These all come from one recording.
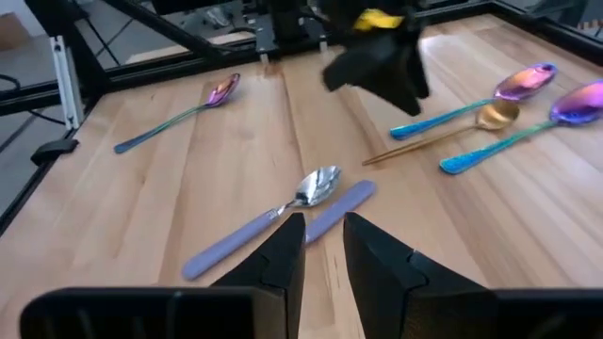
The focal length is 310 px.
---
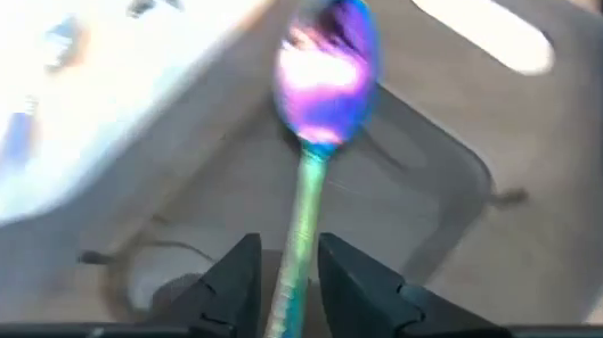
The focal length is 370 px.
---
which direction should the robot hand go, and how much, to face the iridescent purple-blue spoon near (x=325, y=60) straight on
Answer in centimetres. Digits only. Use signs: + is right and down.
[1.8, -4.9]
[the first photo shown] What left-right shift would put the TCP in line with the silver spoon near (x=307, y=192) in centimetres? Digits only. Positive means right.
-0.4
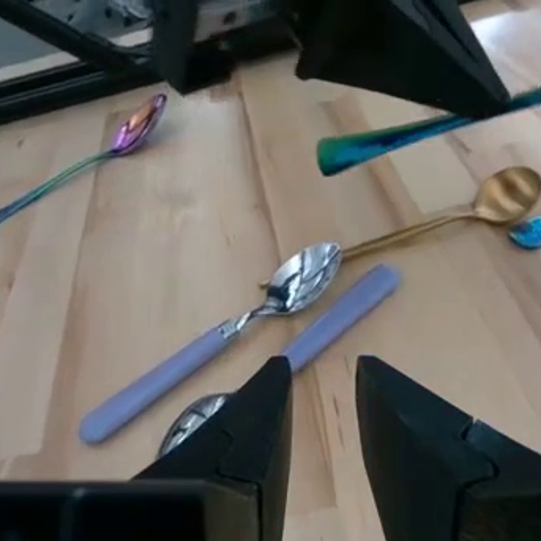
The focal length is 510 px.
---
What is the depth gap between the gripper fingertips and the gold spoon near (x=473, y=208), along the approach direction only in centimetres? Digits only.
22.1
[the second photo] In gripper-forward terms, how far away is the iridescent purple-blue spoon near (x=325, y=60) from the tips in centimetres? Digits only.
7.4
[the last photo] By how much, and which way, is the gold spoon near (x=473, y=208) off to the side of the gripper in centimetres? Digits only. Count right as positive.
10.9
